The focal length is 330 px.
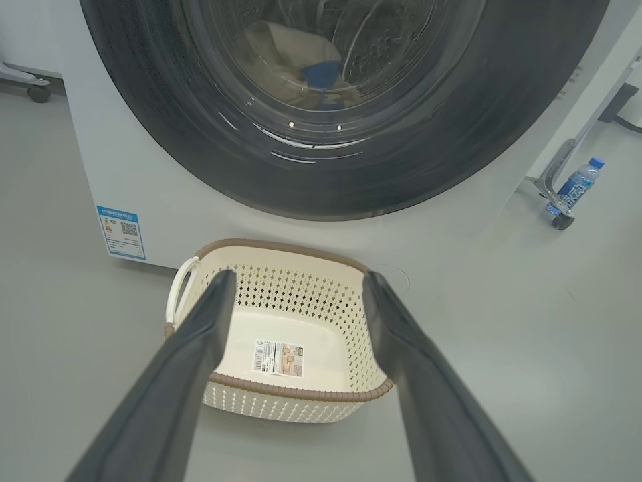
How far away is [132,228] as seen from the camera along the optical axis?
50.8cm

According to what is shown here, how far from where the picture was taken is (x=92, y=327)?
487mm

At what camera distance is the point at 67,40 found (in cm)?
32.6

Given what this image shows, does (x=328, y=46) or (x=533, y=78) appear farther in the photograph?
(x=328, y=46)

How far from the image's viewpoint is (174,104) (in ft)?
1.14

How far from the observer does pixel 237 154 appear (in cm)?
38.2

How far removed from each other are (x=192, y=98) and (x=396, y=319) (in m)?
0.36

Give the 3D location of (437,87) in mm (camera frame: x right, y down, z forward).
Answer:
(128, -169, 360)

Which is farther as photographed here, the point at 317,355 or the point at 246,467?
the point at 317,355

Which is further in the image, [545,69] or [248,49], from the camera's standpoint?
[248,49]

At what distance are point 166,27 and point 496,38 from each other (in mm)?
324

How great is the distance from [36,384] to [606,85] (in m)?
1.51

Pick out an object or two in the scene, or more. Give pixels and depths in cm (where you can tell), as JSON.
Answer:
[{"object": "water bottle", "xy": [573, 185]}, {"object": "wheeled frame leg", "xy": [563, 218], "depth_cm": 107.0}, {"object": "clothes", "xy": [285, 53], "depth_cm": 45.3}]

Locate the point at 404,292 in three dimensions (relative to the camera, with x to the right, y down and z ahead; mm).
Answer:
(143, 89, 575)

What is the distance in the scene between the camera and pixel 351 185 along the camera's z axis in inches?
15.50

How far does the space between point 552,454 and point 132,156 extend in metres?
0.76

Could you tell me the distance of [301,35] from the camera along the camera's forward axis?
44.5cm

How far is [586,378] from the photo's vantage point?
0.65m
